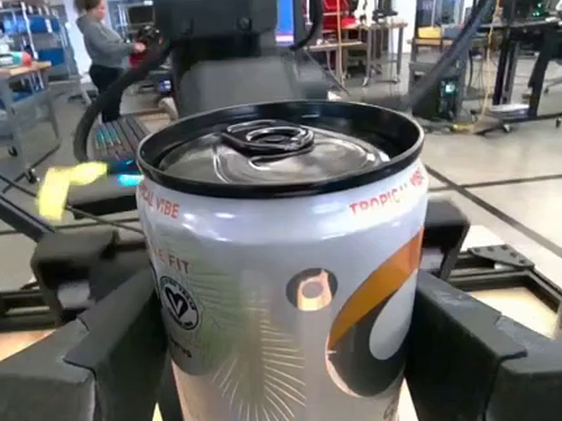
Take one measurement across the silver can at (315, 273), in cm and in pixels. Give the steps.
True size ≈ 4.7 cm
Edge pixels: (155, 273), (415, 273)
Size in pixels = 415 − 155 = 260 px
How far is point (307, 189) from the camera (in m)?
0.064
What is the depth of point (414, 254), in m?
0.074
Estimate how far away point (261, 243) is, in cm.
6.5
